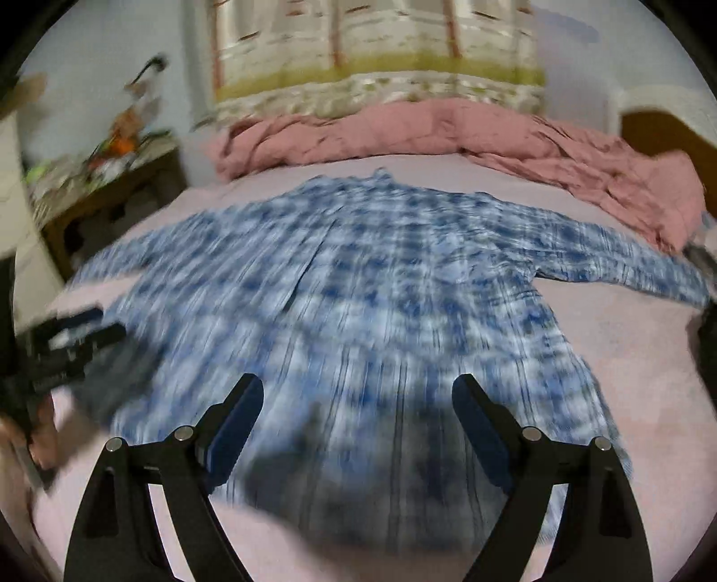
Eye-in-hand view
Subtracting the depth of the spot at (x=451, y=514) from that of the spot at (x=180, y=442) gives -4 cm.
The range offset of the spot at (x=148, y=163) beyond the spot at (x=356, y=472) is 84 cm.
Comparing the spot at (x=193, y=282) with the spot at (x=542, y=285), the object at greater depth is the spot at (x=193, y=282).
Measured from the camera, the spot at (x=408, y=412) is 16 cm away.
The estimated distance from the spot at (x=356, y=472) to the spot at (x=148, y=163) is 159 cm.
